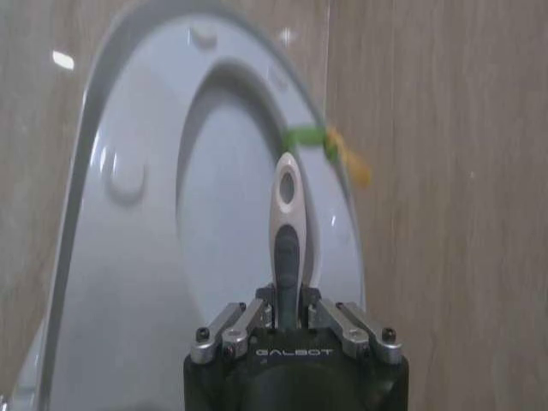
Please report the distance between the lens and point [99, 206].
22 centimetres.

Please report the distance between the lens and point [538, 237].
49 centimetres.

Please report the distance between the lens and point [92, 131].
24 centimetres.

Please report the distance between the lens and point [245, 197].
41 centimetres.

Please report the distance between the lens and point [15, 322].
43 centimetres.

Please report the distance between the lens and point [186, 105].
34 centimetres.

